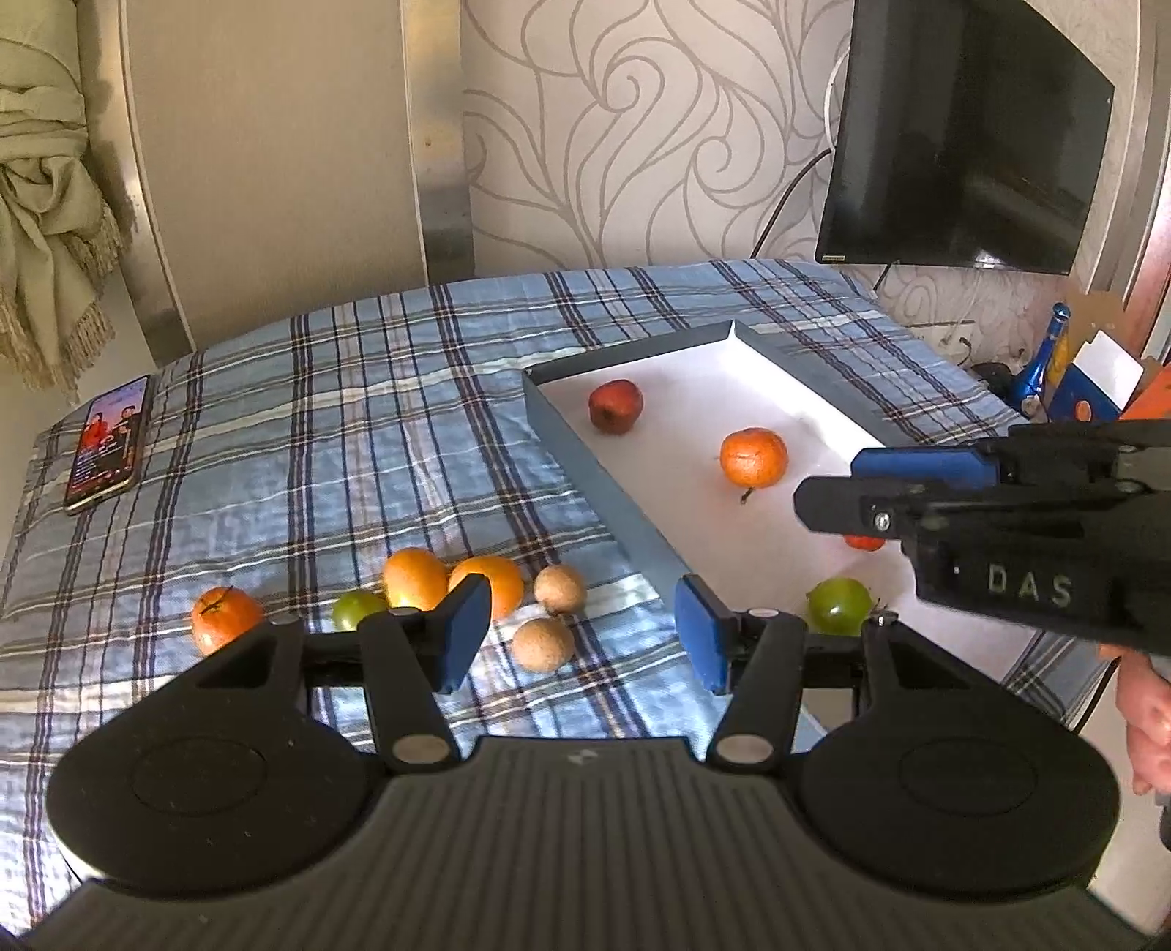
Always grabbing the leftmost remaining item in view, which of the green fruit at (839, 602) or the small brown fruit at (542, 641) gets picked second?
The green fruit.
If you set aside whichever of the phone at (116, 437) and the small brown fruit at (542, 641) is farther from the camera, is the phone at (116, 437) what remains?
No.
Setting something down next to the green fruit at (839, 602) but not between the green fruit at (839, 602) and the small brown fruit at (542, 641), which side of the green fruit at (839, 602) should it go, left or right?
Right.
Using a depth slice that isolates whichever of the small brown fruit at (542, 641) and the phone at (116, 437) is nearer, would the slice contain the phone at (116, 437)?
No.
